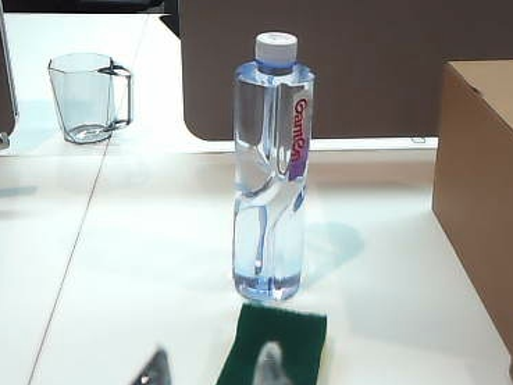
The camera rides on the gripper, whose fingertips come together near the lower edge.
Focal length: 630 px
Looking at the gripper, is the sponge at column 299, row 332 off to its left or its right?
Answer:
right
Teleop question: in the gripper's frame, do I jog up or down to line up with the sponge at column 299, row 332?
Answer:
down
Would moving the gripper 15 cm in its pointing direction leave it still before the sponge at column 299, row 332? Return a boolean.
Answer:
true
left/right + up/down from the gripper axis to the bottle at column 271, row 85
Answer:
right by 0.2 cm, then down by 12.6 cm
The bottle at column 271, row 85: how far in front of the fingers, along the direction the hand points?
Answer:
36.5 cm
